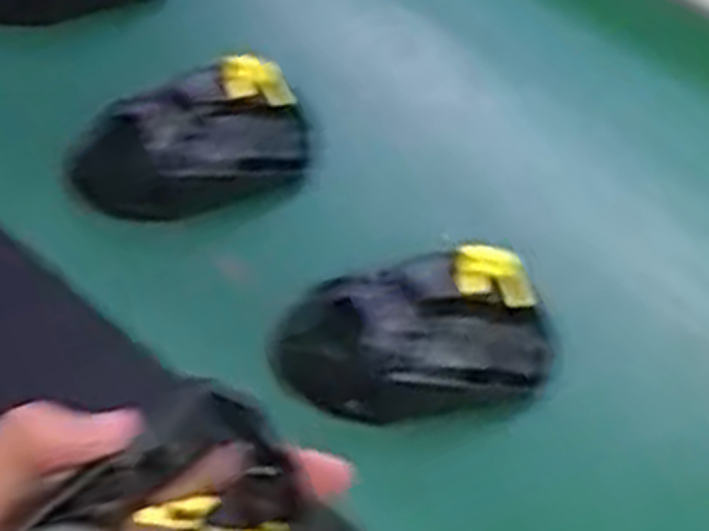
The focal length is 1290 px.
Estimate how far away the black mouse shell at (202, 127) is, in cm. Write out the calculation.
Edge pixels: (66, 177), (303, 109)
True size ~ 11.5 cm
Apparent size = sqrt((303 - 66)**2 + (177 - 109)**2) = 247 px
Distance from the camera = focal length * true size / apparent size = 1290 * 11.5 / 247 = 60.1 cm
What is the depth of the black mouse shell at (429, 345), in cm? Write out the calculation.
Edge pixels: (278, 379), (544, 310)
True size ~ 11.5 cm
Apparent size = sqrt((544 - 278)**2 + (379 - 310)**2) = 275 px
Distance from the camera = focal length * true size / apparent size = 1290 * 11.5 / 275 = 53.9 cm
